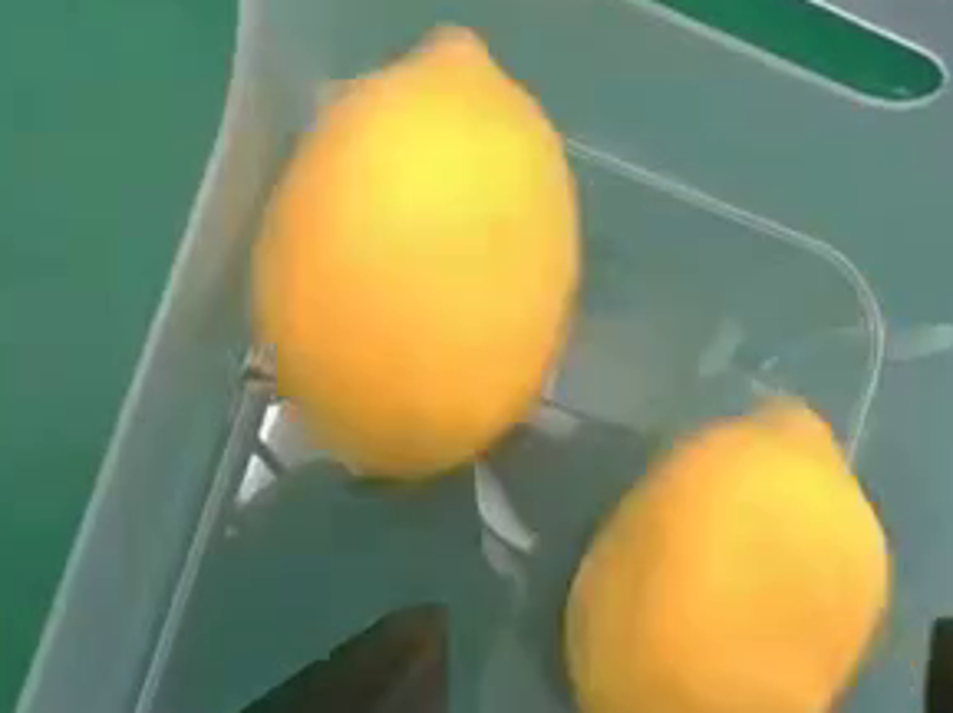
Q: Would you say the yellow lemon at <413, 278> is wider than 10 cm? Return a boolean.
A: False
